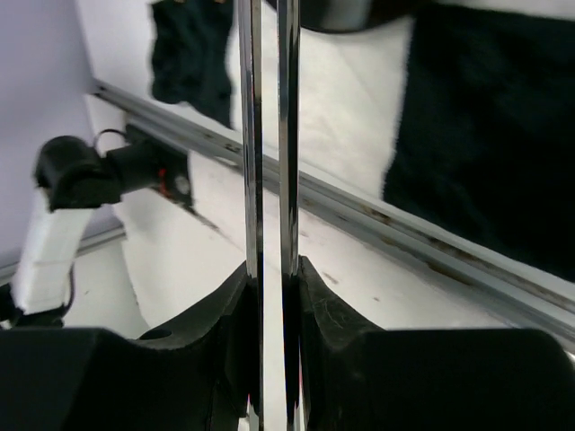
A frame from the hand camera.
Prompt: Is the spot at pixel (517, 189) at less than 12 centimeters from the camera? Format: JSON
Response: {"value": false}

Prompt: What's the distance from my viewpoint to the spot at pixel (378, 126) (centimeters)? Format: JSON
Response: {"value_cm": 21.0}

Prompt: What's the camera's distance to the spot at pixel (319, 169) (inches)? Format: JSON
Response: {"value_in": 10.5}

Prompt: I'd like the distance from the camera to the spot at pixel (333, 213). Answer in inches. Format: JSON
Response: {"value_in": 10.9}

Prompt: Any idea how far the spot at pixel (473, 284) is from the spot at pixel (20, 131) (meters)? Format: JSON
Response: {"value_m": 0.741}

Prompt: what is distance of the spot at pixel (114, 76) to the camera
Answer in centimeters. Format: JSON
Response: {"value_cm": 53.3}

